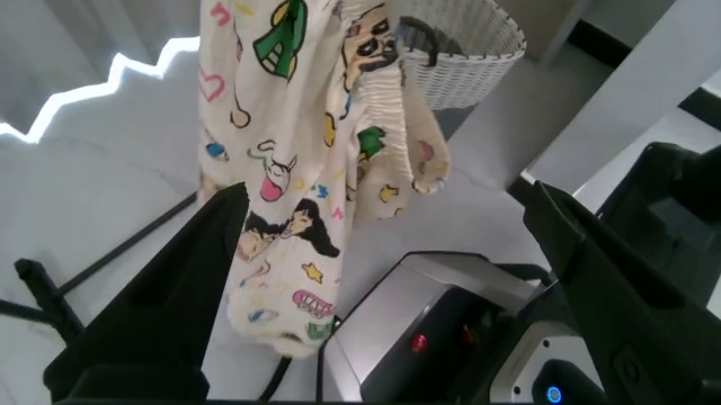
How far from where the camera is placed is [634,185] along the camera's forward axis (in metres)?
0.481

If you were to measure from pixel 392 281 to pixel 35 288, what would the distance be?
84.0 centimetres

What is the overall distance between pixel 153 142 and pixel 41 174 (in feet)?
0.954

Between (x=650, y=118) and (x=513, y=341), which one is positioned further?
(x=650, y=118)

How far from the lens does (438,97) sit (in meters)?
0.763

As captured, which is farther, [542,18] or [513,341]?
[542,18]

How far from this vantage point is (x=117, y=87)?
1.120m

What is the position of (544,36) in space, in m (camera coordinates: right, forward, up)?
(0.677, 1.322, 0.616)

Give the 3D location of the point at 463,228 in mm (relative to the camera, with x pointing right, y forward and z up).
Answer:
(298, 1038, -65)

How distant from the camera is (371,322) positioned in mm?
648

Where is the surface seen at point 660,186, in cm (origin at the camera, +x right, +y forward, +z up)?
(39.2, 47.2, 2.6)

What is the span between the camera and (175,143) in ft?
3.581

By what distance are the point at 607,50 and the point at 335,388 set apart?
1500mm

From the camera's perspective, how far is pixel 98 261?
0.917 meters

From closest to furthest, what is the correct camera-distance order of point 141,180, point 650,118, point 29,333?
point 650,118
point 29,333
point 141,180

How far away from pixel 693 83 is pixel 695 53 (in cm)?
5.3

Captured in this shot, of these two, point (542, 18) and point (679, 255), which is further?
point (542, 18)

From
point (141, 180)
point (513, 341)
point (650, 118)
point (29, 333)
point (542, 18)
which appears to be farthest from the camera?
point (542, 18)

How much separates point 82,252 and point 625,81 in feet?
4.181

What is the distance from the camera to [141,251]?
943 mm

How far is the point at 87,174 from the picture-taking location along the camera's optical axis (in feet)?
3.321

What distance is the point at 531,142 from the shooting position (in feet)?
3.958

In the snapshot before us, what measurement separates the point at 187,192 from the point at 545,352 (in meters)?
0.952
